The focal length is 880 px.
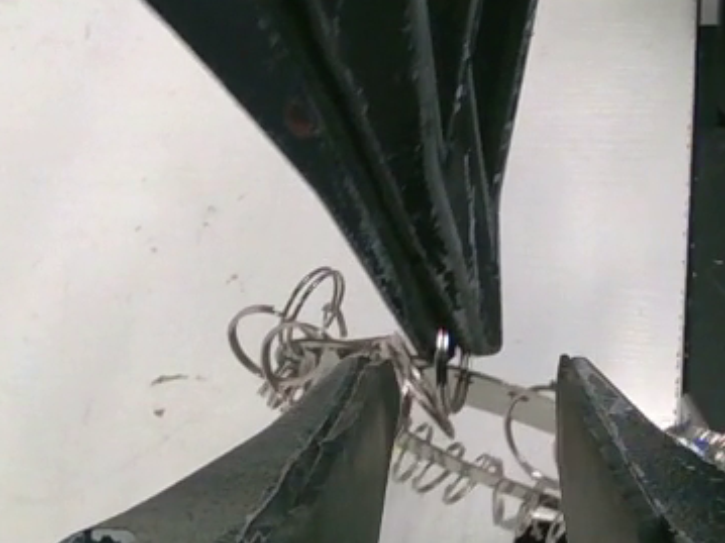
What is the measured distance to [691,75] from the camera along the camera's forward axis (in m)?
0.419

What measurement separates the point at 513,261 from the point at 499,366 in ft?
0.168

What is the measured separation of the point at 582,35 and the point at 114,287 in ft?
0.881

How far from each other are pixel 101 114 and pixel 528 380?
0.909 ft

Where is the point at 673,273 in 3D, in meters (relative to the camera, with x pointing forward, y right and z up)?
(0.380, 0.140, -0.001)

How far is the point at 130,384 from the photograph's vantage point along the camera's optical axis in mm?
427

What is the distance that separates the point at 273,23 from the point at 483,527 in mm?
279

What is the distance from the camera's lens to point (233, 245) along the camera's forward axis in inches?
17.48

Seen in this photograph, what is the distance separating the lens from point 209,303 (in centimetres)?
43.4

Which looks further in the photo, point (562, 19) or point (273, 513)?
point (562, 19)

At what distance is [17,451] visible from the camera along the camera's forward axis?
1.399ft

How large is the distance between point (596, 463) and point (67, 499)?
1.174 ft

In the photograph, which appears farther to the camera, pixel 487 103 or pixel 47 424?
pixel 47 424

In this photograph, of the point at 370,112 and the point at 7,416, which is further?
the point at 7,416

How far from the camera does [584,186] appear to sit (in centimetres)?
40.9

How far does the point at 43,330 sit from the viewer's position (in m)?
0.450

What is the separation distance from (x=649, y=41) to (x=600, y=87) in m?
0.037

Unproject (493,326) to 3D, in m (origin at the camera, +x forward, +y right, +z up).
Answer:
(0.159, 0.024, -0.010)

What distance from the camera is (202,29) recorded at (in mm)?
127

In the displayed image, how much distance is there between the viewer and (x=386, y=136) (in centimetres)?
13.1

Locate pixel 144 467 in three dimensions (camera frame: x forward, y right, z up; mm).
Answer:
(407, -95, -87)

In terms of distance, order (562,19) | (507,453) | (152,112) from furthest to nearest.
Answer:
(152,112)
(562,19)
(507,453)

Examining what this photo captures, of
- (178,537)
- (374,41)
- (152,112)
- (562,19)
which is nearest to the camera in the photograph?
(178,537)
